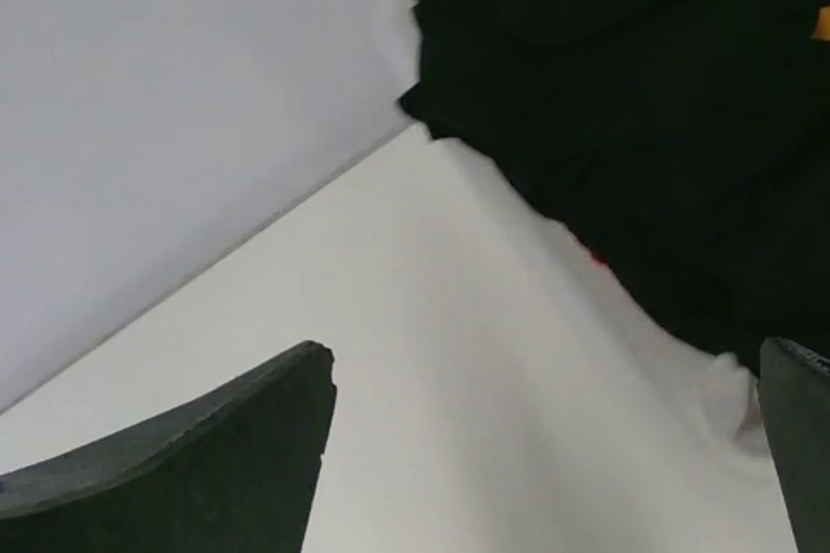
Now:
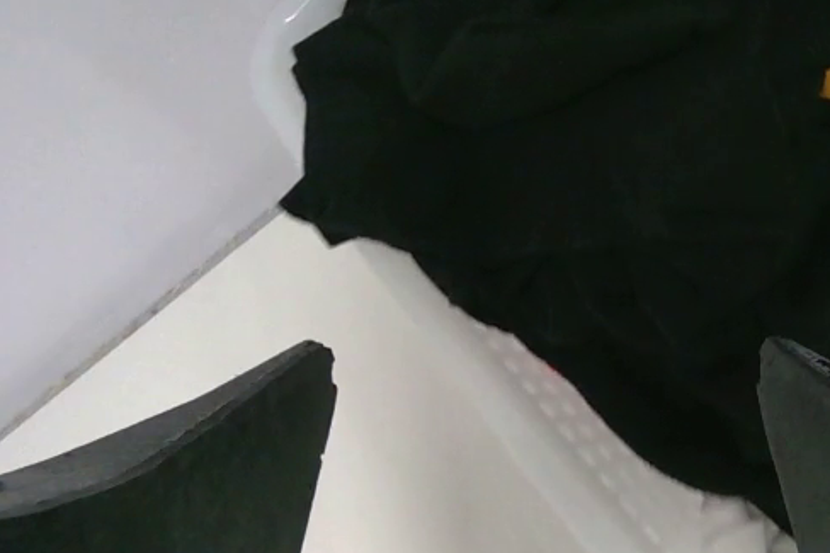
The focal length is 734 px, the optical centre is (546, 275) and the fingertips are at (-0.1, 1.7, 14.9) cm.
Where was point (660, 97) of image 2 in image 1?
[689, 23]
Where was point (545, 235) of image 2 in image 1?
[597, 132]
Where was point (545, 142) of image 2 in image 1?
[603, 59]
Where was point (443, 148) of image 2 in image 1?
[526, 66]
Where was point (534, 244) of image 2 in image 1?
[589, 139]
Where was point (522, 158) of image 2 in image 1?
[585, 72]
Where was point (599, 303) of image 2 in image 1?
[634, 190]
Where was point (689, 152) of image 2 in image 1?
[706, 63]
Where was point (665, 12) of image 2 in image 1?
out of view
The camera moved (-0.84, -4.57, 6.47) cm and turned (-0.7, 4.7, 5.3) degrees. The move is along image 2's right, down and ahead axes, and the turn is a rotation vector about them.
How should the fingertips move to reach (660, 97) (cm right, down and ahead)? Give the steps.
Match in image 1: (689, 23)
Lens distortion: small
Corrected for the turn = (689, 23) rotated by (0.7, -4.7, -5.3) degrees = (604, 7)
Shift in y = 7 − 97 = -90 px
Pixels from centre = 7 − 275 = -268 px
Depth = (focal length × move down − pixels from centre × move ahead) ÷ shift = (734 × (-4.57) − (-268) × 6.47) ÷ (-90) = (-3354.38 − (-1733.96)) ÷ (-90) = -1620.42 ÷ (-90) = 18.0 cm
Right of the camera = (x − centre x) × depth ÷ focal length = (660 − 546) × 18.0 ÷ 734 = 2.8 cm
Down from the camera = (y − centre y) × depth ÷ focal length = (97 − 275) × 18.0 ÷ 734 = -4.4 cm
From the fingertips = (right, down, depth) − fingertips = (2.8, -4.4, 18.0) − (-0.1, 1.7, 14.9) = (2.9, -6.1, 3.1) cm
Is that point where the fingertips would close? no
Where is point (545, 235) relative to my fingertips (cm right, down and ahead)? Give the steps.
Match in image 1: (597, 132)
Lens distortion: small
Corrected for the turn = (597, 132) rotated by (0.7, -4.7, -5.3) degrees = (523, 122)
Shift in y = 122 − 235 = -113 px
Pixels from centre = 122 − 275 = -153 px
Depth = (focal length × move down − pixels from centre × move ahead) ÷ shift = (734 × (-4.57) − (-153) × 6.47) ÷ (-113) = (-3354.38 − (-989.91)) ÷ (-113) = -2364.47 ÷ (-113) = 20.9 cm
Right of the camera = (x − centre x) × depth ÷ focal length = (545 − 546) × 20.9 ÷ 734 = 0.0 cm
Down from the camera = (y − centre y) × depth ÷ focal length = (235 − 275) × 20.9 ÷ 734 = -1.1 cm
From the fingertips = (right, down, depth) − fingertips = (0.0, -1.1, 20.9) − (-0.1, 1.7, 14.9) = (0.1, -2.8, 6.0) cm
Is that point where the fingertips would close? no
